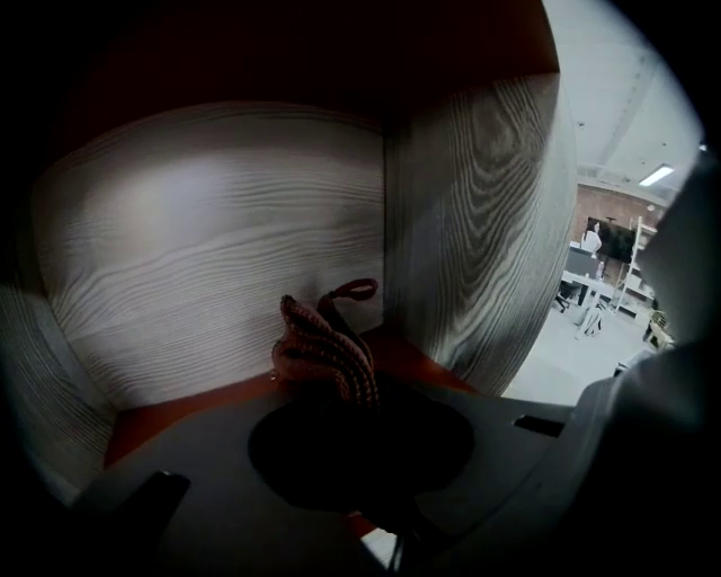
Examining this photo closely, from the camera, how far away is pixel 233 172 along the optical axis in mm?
77

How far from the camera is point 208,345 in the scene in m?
0.096

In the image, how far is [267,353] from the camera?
0.125m

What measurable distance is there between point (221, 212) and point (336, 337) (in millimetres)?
103

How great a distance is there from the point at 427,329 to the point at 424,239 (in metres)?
0.077

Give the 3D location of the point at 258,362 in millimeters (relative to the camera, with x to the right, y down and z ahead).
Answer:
(-85, 62, 123)

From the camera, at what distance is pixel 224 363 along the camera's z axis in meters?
0.106

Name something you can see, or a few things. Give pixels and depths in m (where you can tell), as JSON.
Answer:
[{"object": "wood back wall", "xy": [215, 238], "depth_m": 0.084}, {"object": "bunched reddish-brown striped cloth", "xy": [327, 347], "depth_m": 0.093}, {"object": "red compartment floor", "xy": [168, 413]}]

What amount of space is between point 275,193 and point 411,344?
6.76 inches

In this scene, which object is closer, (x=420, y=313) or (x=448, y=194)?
(x=448, y=194)

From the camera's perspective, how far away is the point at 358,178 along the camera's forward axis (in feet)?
0.409

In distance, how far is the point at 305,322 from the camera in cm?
9.6

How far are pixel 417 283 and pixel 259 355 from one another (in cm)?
14.4

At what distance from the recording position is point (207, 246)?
82 mm

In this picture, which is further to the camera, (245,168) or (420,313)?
(420,313)

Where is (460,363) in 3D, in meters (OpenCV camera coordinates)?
(0.080, 0.060, 0.118)

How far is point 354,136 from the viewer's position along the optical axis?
109mm
